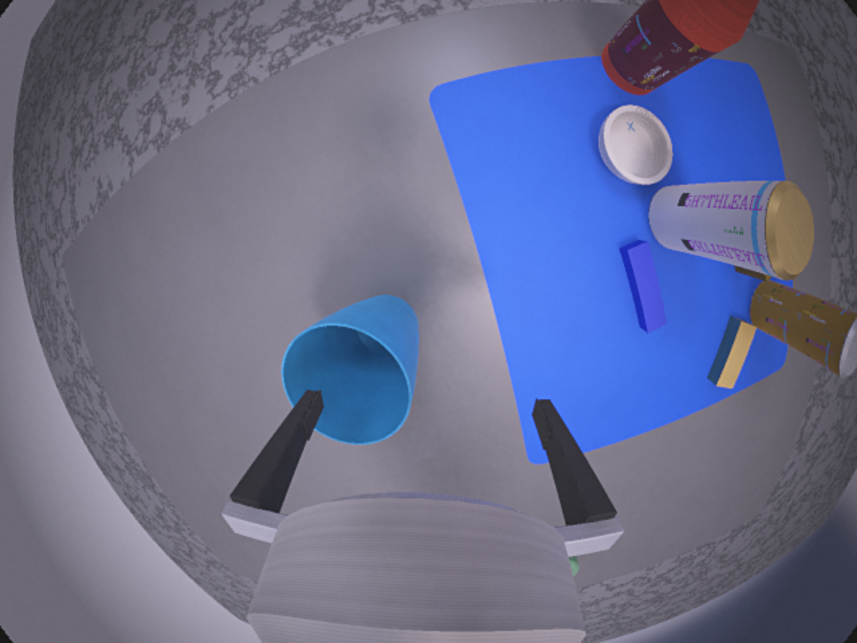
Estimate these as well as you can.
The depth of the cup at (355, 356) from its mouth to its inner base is 0.102 m.
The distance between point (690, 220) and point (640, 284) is 0.071 m.
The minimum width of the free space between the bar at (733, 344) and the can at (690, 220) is 0.100 m.
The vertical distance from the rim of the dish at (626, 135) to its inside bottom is 0.017 m.
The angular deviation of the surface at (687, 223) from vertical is 0°.
